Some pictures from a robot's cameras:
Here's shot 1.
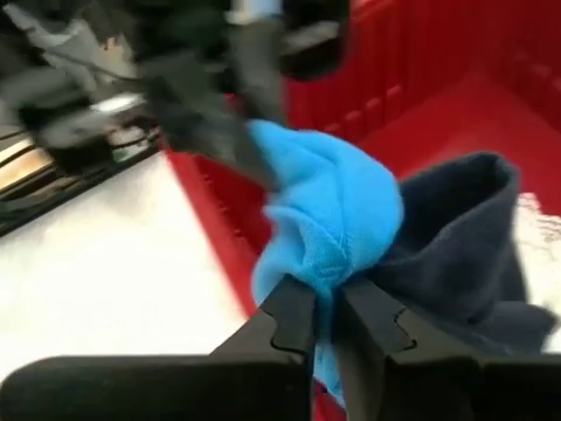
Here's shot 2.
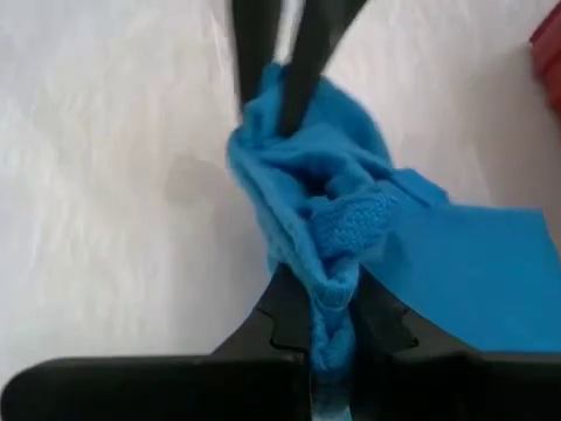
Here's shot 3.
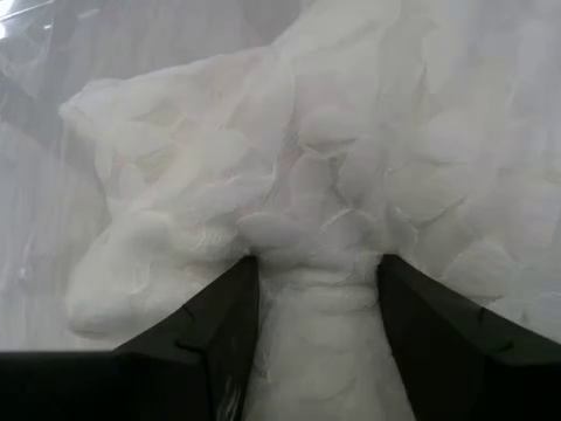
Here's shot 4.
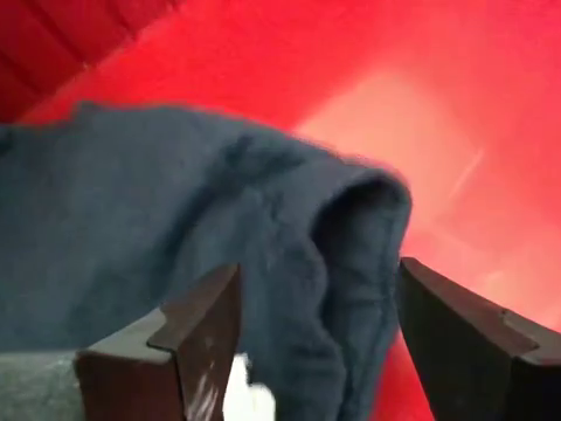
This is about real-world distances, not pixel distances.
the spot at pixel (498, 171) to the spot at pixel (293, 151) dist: 12.0 centimeters
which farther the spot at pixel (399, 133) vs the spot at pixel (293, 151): the spot at pixel (399, 133)
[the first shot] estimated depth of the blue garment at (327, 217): 9.6 centimeters
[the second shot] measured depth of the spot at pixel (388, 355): 6.3 centimeters
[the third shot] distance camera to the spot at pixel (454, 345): 6.6 centimeters
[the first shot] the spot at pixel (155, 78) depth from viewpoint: 18.0 centimeters
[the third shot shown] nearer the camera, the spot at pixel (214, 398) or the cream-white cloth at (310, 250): the spot at pixel (214, 398)
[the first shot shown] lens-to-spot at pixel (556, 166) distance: 44.9 centimeters
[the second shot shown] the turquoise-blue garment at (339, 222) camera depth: 9.3 centimeters
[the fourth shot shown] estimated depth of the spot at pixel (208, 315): 7.3 centimeters
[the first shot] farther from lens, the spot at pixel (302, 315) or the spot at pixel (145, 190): the spot at pixel (145, 190)
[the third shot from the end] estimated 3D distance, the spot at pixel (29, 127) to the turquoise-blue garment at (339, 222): 23.2 centimeters
